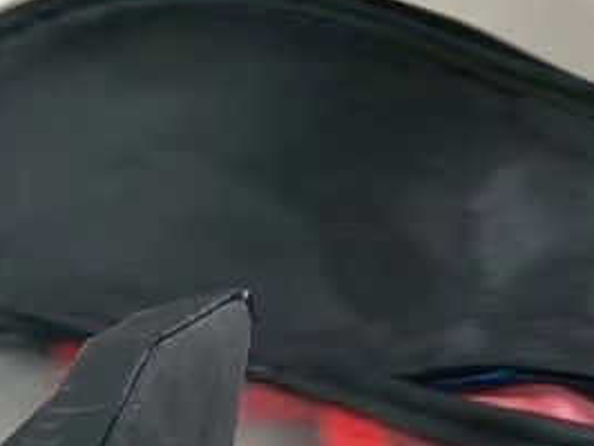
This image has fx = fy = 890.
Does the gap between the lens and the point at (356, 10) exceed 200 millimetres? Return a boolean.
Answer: True
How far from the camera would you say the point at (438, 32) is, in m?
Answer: 0.27
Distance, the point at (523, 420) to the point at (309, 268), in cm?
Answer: 7
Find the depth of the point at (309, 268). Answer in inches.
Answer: 8
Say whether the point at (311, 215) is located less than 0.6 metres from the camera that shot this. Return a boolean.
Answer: True
